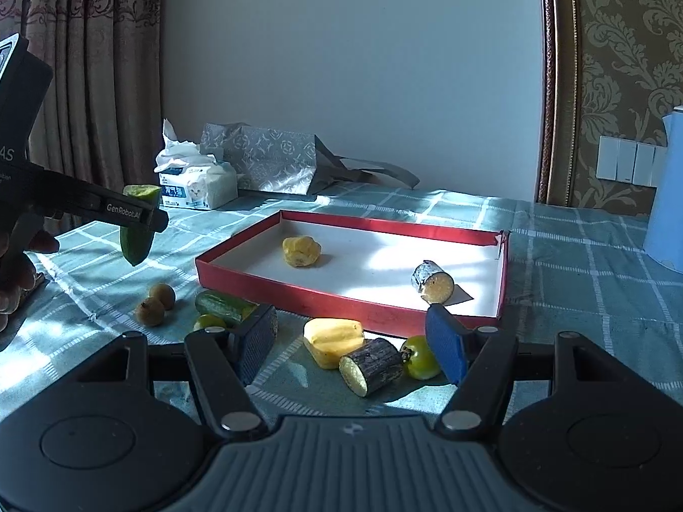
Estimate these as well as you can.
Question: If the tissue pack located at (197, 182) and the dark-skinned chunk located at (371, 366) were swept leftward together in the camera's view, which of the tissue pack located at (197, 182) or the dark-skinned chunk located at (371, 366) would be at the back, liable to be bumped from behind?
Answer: the dark-skinned chunk

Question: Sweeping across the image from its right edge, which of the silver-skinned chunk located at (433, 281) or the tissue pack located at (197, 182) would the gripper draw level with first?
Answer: the silver-skinned chunk

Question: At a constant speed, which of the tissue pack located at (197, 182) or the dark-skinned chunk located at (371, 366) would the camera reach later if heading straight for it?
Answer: the tissue pack

